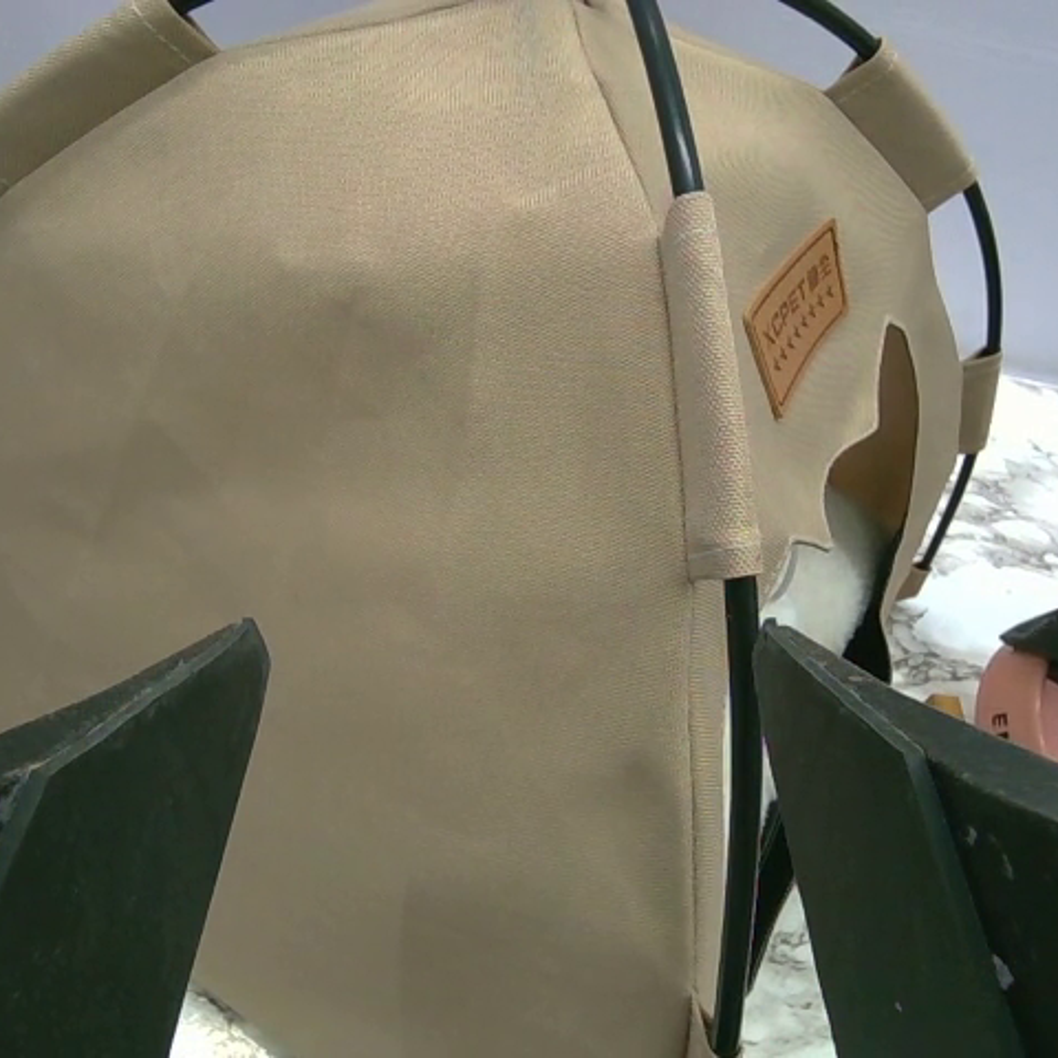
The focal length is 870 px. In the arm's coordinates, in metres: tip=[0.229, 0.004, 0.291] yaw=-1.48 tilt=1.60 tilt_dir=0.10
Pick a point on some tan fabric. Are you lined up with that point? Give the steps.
Tan fabric: pixel (880, 93)
Spot straight below the gripper: (455, 868)
Offset right in the picture ≈ 0.104 m
Offset up in the picture ≈ 0.191 m
Picture right, in the arm's axes = (cos(yaw), sin(yaw)) = (cos(-1.48), sin(-1.48)) = (0.091, -0.996)
Picture up, in the arm's axes = (-sin(yaw), cos(yaw)) = (0.996, 0.091)
Move = offset right × picture right + offset up × picture up = 0.104 × (0.091, -0.996) + 0.191 × (0.996, 0.091) = (0.200, -0.086) m
Target = tip + move = (0.229, 0.004) + (0.200, -0.086) = (0.429, -0.082) m
Length of the move = √(0.200² + (-0.086)²) = 0.218 m
Lined up (within 0.02 m)? 0.218 ≥ 0.02, so no
